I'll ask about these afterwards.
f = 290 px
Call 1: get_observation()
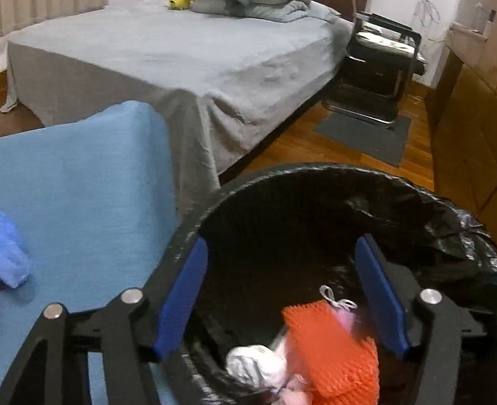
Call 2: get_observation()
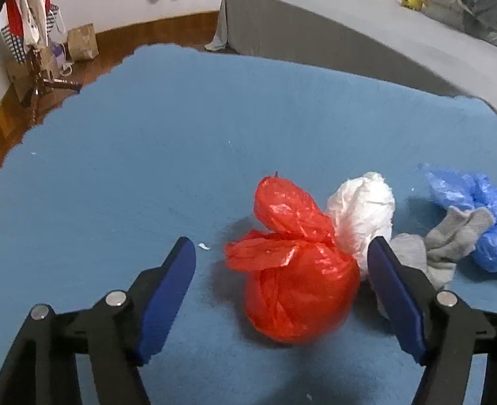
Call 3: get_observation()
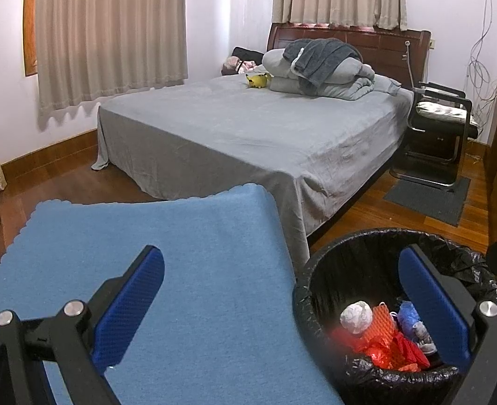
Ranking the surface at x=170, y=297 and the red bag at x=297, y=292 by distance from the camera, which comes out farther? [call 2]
the red bag at x=297, y=292
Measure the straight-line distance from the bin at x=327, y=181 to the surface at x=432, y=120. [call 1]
182.5 centimeters
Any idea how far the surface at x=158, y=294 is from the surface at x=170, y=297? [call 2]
0.8 centimeters
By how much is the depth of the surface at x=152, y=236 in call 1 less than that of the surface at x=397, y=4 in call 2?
112.6 centimeters
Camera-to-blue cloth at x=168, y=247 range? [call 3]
51.1 centimeters
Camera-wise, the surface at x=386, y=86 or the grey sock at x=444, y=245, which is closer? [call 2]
the grey sock at x=444, y=245
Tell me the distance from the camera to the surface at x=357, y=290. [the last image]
49.2 centimeters
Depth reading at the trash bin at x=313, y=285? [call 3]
42.4 centimeters
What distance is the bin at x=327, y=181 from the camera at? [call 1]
32.9 centimeters
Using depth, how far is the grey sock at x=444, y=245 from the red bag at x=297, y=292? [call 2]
7.9 centimeters
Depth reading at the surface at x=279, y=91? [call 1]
107.7 centimeters
